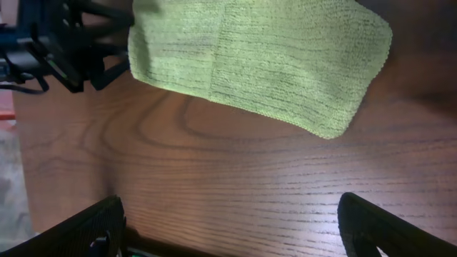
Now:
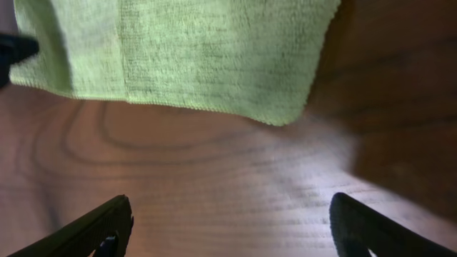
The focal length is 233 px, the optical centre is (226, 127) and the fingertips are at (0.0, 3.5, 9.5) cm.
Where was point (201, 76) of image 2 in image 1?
[274, 93]
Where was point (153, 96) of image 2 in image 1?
[231, 100]
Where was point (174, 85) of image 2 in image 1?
[250, 95]
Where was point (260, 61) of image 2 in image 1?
[321, 96]
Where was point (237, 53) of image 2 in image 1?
[304, 85]
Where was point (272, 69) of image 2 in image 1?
[328, 104]
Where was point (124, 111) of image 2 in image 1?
[204, 107]
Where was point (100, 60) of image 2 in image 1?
[190, 64]
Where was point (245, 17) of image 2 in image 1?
[315, 66]
